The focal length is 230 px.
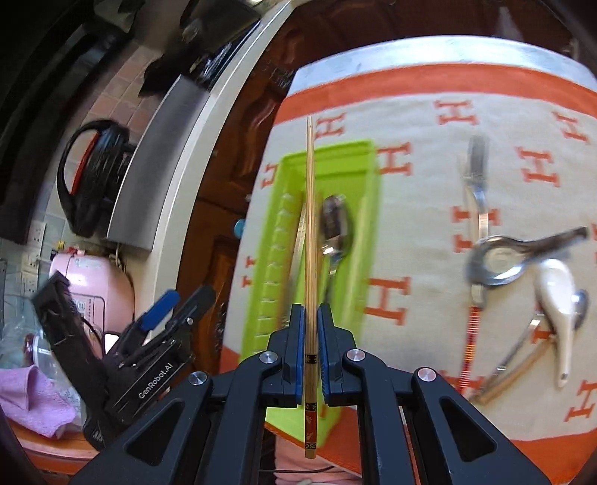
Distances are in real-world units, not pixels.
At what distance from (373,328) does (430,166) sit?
0.574 feet

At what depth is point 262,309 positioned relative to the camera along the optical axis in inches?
9.73

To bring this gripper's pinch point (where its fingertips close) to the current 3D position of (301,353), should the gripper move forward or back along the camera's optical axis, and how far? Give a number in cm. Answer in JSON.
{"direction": "back", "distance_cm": 4.5}

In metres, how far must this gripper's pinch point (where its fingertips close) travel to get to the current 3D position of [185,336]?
0.091

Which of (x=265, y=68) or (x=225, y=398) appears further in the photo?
(x=265, y=68)

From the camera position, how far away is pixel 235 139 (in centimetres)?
40.8

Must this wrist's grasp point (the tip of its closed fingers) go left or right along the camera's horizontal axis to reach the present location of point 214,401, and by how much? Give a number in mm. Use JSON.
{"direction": "left", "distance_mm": 33}

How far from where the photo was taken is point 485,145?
0.167 meters

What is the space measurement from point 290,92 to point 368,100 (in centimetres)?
19.7

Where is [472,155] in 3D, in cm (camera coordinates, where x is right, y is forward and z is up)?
(16.8, 17.5, 10.4)

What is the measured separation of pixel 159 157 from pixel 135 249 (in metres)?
0.234

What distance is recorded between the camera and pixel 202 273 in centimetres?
38.6

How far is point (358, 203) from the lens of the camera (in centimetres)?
23.8

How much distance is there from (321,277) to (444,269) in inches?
5.00

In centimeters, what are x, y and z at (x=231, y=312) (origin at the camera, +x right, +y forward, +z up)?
(-11.5, 32.1, -8.3)

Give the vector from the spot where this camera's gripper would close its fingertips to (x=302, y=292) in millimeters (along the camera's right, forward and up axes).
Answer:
(-8, 124, -4)

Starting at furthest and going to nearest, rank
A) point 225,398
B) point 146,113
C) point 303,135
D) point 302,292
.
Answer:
point 146,113, point 303,135, point 302,292, point 225,398

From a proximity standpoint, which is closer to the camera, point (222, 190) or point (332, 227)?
point (332, 227)

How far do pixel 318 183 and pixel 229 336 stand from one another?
249mm

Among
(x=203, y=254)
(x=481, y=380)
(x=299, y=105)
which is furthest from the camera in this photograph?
(x=203, y=254)

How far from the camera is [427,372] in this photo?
66mm

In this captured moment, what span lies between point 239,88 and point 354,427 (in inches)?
23.10

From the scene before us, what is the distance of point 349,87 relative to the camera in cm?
28.3

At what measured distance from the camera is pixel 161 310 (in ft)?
0.678

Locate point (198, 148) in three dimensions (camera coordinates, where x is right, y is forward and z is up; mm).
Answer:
(-188, 327, 184)

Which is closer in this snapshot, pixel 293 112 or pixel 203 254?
pixel 293 112

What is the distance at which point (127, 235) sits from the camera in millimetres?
289
